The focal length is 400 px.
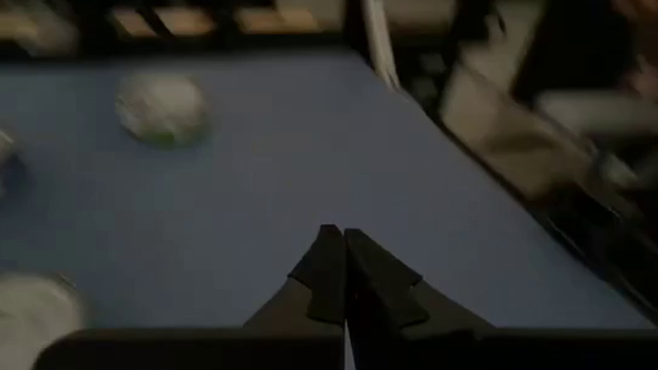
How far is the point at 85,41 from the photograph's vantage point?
484mm

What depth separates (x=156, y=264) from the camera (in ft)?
0.88

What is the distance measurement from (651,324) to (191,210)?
0.35 meters

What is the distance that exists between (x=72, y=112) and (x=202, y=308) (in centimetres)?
28.2

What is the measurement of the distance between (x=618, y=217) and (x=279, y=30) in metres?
0.50

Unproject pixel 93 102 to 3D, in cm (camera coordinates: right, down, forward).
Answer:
(-25.5, -8.9, 41.6)

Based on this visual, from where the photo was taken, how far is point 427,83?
72.6cm

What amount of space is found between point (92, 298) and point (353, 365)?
0.546 ft

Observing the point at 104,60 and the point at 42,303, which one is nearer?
the point at 42,303

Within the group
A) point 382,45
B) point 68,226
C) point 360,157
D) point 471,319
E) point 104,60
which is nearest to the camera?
point 471,319

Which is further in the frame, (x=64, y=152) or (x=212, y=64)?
(x=212, y=64)

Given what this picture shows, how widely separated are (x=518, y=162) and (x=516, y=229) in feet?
0.35

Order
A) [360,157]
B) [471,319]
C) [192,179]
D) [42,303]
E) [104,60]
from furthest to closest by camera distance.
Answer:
[104,60] > [360,157] > [192,179] > [42,303] > [471,319]

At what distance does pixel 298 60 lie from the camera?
573 millimetres

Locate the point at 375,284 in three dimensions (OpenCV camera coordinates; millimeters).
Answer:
(9, 18, 74)

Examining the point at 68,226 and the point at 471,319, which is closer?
the point at 471,319

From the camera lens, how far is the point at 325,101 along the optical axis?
48.7 centimetres

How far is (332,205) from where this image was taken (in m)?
0.34

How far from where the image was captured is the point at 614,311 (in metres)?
0.29

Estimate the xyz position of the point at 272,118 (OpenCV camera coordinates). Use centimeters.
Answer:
(-6.3, -7.4, 43.9)

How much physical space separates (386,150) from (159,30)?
1.206 ft

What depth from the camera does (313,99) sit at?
0.48m

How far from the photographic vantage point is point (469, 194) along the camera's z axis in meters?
0.38
